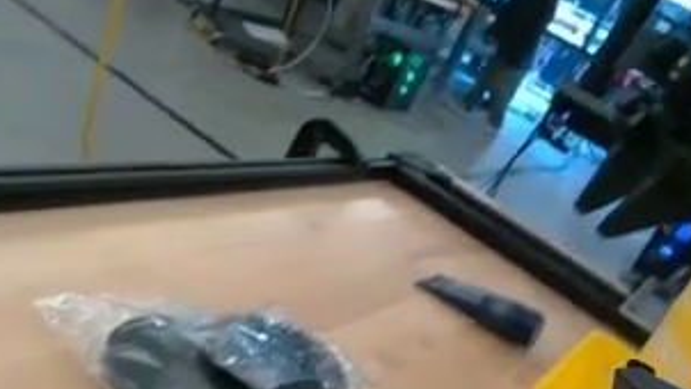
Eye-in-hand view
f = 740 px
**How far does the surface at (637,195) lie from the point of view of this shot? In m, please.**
0.492 metres

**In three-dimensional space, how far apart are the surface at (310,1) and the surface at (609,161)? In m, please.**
4.741 metres

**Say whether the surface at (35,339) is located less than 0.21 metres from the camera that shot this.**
no

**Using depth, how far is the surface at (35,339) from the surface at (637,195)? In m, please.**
0.376 metres

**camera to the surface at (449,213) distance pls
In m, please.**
0.788 metres

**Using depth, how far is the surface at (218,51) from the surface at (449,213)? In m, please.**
4.123 metres

